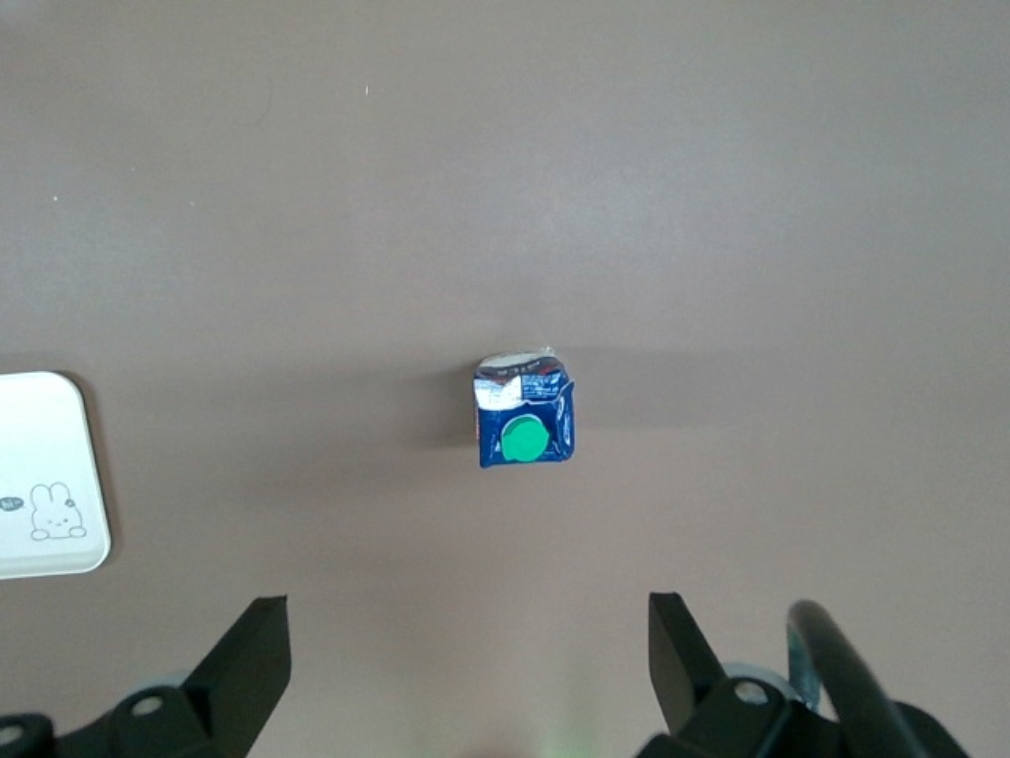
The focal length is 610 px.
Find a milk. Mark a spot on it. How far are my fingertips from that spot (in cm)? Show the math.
Where the fingertips would meet: pixel (468, 604), depth: about 16.4 cm
Milk: pixel (524, 424), depth: about 42.7 cm
Forward = object depth - fingertip depth = 42.7 - 16.4 = 26.3 cm
Right of the fingertips: about 2.2 cm
Down from the fingertips: about -3.0 cm
Total distance = sqrt(forward^2 + right^2 + down^2) = sqrt(26.3^2 + 2.2^2 + (-3.0)^2) = 26.6 cm
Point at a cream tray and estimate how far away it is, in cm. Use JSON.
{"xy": [48, 476], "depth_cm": 63.4}
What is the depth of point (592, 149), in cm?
58.7
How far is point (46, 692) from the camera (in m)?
0.690
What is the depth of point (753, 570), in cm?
66.4
